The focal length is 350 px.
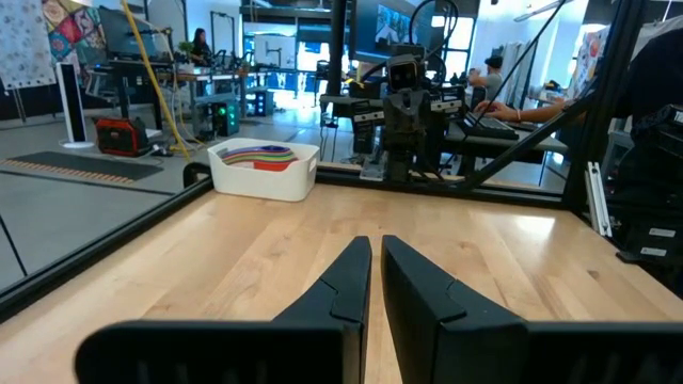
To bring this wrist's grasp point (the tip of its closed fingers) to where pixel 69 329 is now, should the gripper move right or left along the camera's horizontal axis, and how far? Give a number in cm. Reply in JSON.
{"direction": "left", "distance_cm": 26.4}

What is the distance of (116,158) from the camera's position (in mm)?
3566

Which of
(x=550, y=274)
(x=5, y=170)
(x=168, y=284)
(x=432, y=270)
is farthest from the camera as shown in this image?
(x=5, y=170)

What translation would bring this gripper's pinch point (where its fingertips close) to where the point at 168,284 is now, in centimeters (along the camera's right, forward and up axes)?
(-21.0, 28.0, -8.2)

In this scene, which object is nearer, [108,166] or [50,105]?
[108,166]

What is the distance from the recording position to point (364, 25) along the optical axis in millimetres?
1043

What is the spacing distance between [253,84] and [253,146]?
479.9 centimetres

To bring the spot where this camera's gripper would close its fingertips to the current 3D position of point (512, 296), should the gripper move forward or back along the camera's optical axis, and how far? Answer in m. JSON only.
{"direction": "forward", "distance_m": 0.304}

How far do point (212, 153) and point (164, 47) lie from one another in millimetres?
4407

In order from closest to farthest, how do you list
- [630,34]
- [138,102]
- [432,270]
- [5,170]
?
1. [432,270]
2. [630,34]
3. [5,170]
4. [138,102]

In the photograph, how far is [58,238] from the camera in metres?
2.021

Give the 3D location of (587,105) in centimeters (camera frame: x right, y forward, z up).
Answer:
(45.6, 64.3, 16.9)

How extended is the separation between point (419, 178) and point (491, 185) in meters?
0.165

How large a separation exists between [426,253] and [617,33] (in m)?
0.528

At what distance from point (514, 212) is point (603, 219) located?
0.474ft

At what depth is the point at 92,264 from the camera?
16.12 inches

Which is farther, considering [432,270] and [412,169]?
[412,169]

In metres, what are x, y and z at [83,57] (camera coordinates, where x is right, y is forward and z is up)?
(-3.465, 4.546, 1.834)

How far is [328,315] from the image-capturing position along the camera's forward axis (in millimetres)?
60

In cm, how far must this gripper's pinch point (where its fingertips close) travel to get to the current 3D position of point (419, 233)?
46.8

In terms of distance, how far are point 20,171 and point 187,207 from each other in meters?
3.569

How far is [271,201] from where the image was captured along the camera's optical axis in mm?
649

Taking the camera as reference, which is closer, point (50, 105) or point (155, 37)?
point (155, 37)

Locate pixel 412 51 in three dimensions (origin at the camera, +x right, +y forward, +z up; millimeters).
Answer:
(121, 612, 254)

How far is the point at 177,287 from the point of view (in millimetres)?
386

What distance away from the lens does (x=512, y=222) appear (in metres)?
0.627

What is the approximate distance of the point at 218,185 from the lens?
0.660 metres
